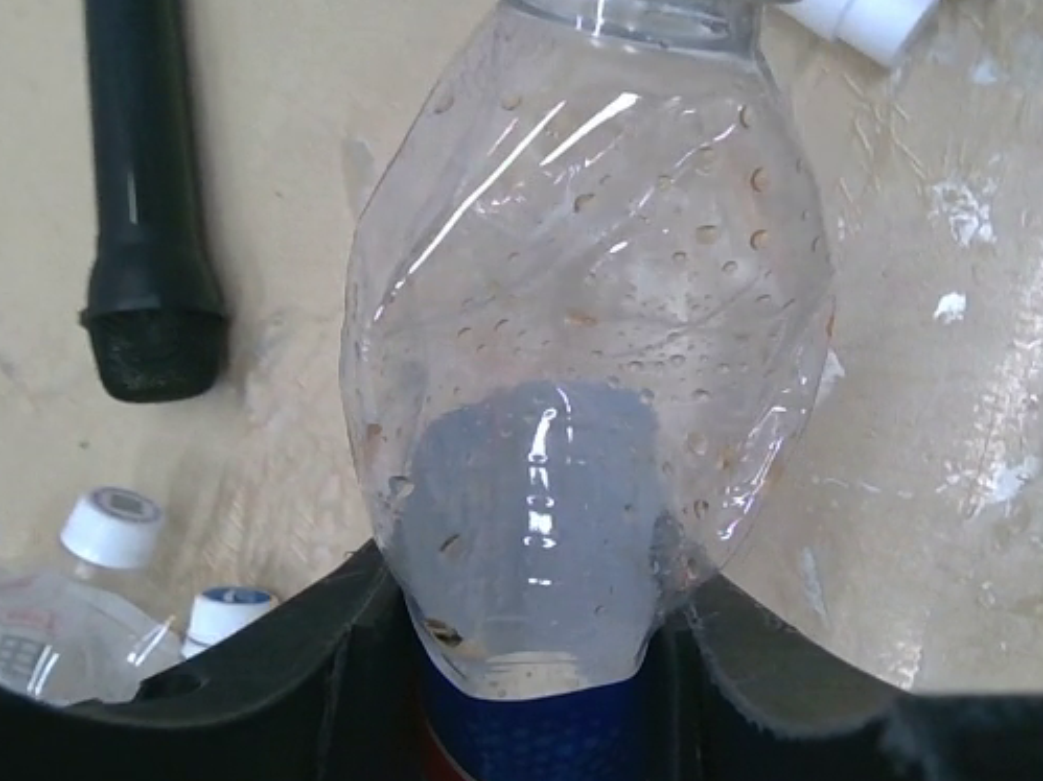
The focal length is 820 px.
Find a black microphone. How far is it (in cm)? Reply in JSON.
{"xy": [155, 316], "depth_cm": 29.0}
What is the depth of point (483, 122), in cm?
8.0
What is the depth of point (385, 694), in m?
0.091
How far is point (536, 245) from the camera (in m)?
0.080
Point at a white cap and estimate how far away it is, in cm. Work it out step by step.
Location: (113, 529)
Endpoints: (98, 564), (127, 492)
Span in the image = √((127 - 98)² + (564 - 492)²) = 78 px
Actual span ≈ 2.8 cm
Distance = focal length · actual span / span in the image = 820 · 2.8 / 78 = 29.4 cm
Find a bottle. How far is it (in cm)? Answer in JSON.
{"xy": [586, 330], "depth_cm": 8.3}
